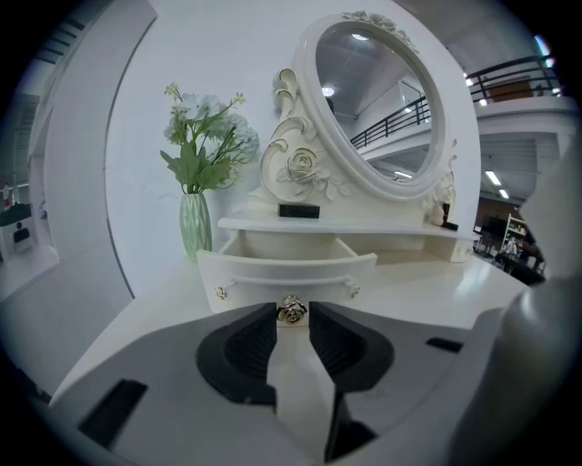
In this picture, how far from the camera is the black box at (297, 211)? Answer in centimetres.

It's about 21 cm away.

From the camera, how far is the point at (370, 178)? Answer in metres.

Close to 0.28 m.

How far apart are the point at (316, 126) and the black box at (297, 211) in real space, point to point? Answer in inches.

Just about 8 in.

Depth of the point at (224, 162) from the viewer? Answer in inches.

8 in, roughly.

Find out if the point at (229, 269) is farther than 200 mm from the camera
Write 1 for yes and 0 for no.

0

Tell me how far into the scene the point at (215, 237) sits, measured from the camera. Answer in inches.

13 in from the camera.

